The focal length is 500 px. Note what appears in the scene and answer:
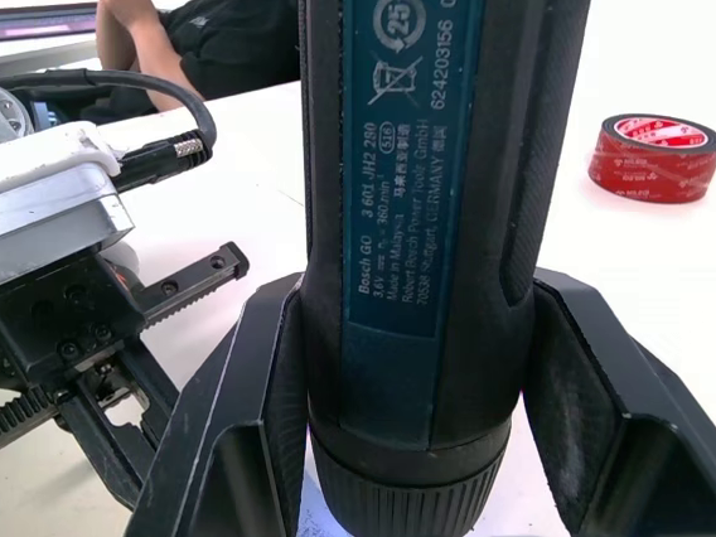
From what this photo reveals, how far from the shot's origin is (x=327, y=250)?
69 millimetres

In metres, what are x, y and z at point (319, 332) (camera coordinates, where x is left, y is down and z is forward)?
(0.006, 0.010, 0.077)

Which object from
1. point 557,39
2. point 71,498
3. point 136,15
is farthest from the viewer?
point 136,15

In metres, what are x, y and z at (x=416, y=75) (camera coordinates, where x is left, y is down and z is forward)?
(-0.007, -0.023, 0.058)

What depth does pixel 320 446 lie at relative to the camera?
91 mm

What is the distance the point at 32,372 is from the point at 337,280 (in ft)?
0.360

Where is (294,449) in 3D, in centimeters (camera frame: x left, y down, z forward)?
(0.9, 2.7, 7.2)

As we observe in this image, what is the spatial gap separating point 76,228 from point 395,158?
83 mm

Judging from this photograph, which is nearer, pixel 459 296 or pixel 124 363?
pixel 459 296

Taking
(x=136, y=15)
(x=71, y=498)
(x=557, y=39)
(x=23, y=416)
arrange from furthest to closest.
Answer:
(x=136, y=15)
(x=71, y=498)
(x=23, y=416)
(x=557, y=39)

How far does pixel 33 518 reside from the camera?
0.204 metres

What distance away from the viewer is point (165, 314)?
0.167m

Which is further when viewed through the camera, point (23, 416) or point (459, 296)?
point (23, 416)

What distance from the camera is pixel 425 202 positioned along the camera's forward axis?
6.1 centimetres

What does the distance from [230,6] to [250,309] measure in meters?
1.004

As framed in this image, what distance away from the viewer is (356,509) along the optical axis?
0.089 metres

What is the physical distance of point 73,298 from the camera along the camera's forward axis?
0.140 meters

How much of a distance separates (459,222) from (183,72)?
98.0 centimetres

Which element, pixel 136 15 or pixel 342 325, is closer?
pixel 342 325

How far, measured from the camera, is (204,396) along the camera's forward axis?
0.062 meters

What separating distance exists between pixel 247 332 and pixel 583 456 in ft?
0.158

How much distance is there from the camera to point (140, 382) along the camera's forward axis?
140 millimetres

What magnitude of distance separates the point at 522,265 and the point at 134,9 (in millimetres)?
1053
